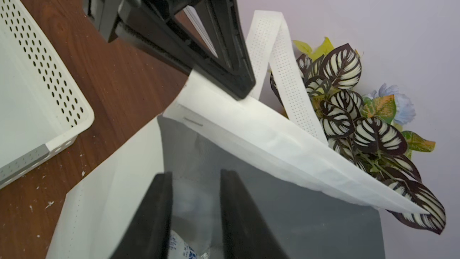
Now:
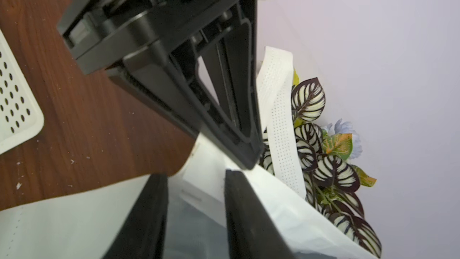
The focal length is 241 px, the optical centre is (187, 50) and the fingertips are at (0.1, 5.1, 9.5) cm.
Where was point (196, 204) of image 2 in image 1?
[199, 129]
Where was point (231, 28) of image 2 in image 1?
out of view
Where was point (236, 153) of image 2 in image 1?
[226, 83]
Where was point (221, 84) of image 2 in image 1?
[214, 34]
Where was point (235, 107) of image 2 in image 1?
[226, 50]
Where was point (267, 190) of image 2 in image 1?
[262, 118]
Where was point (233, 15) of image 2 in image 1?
out of view
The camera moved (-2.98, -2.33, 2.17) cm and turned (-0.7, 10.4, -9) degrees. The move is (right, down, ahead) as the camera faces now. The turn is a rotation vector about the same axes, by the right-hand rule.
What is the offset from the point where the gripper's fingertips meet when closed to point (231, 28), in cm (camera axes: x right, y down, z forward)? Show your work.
Same point in image 1: out of view, so can't triangulate
Depth ≈ 12.0 cm
Right of the camera = (x - centre x) * depth / focal length = (231 - 187) * 12.0 / 241 = 2.2 cm
Down from the camera = (y - centre y) * depth / focal length = (28 - 50) * 12.0 / 241 = -1.1 cm
From the fingertips = (right, down, depth) - fingertips = (2.2, -1.1, 12.0) - (0.1, 5.1, 9.5) = (2.1, -6.2, 2.5) cm
Would the fingertips close on that exact spot? no
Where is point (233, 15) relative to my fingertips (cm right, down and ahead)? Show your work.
Same point in image 1: out of view, so can't triangulate
Depth ≈ 11.8 cm
Right of the camera = (x - centre x) * depth / focal length = (233 - 187) * 11.8 / 241 = 2.3 cm
Down from the camera = (y - centre y) * depth / focal length = (15 - 50) * 11.8 / 241 = -1.7 cm
From the fingertips = (right, down, depth) - fingertips = (2.3, -1.7, 11.8) - (0.1, 5.1, 9.5) = (2.2, -6.8, 2.3) cm
Would the fingertips close on that exact spot? no
